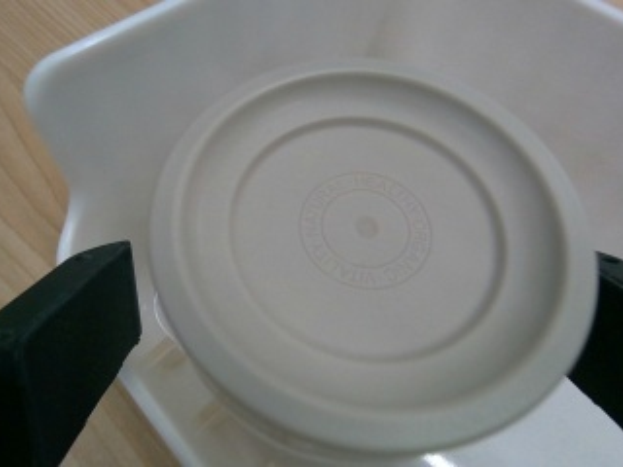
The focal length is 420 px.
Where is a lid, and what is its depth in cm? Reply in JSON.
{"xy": [374, 263], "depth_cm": 7.7}
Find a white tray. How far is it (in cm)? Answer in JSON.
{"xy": [600, 82], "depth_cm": 11.6}
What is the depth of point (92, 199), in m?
0.115
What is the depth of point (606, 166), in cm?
12.6
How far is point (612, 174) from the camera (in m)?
0.125
